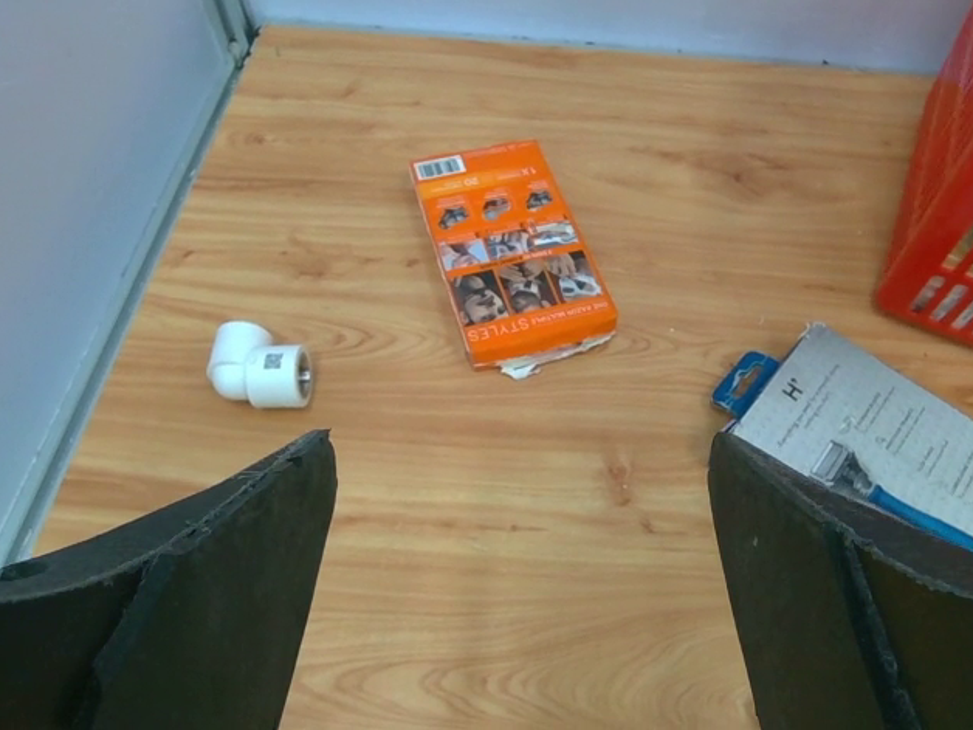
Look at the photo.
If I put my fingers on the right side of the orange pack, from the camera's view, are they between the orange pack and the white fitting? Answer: no
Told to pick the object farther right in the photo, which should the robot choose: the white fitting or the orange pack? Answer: the orange pack
